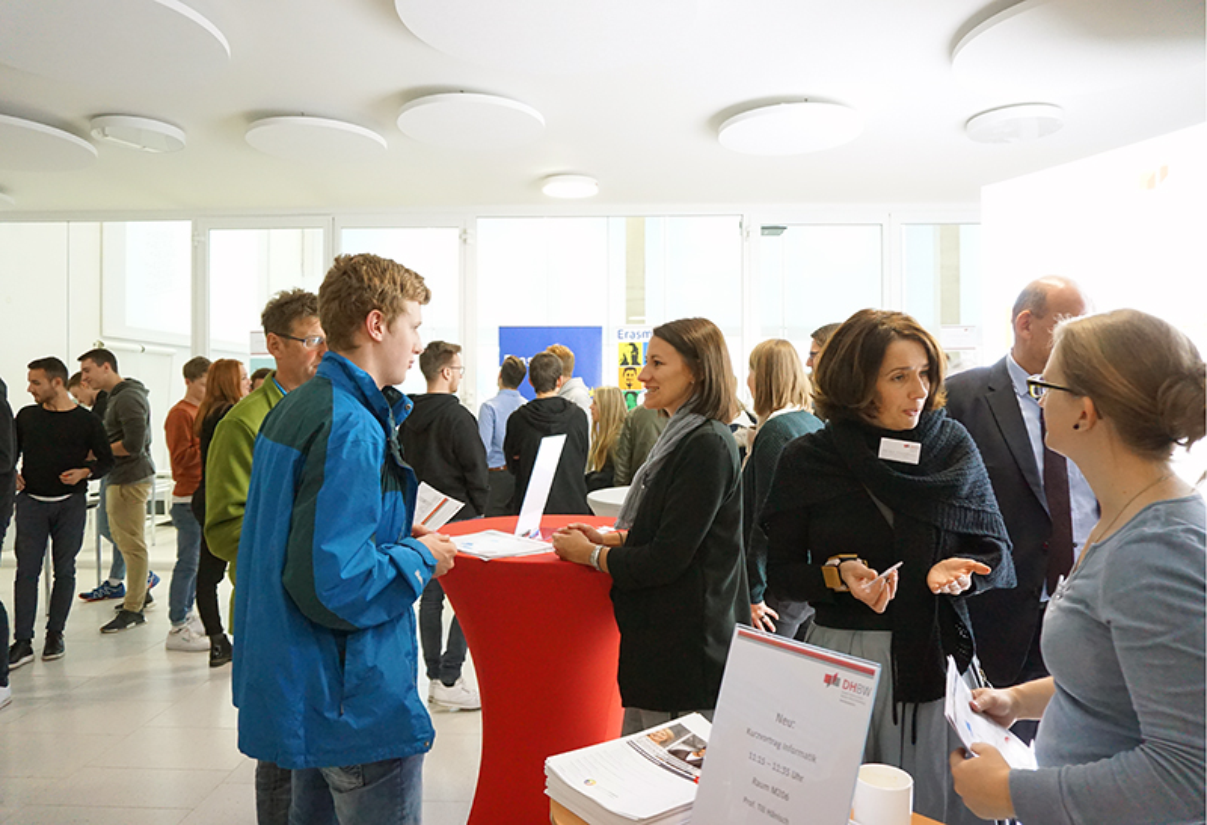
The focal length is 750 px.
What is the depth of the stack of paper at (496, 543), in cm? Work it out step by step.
Opposite edges: (459, 551), (546, 541)
Physical size ~ 24.4 cm
Size in the image = sqrt((546 - 459)**2 + (551 - 541)**2) = 88 px
Depth = focal length * physical size / size in the image = 750 * 24.4 / 88 = 208.0 cm
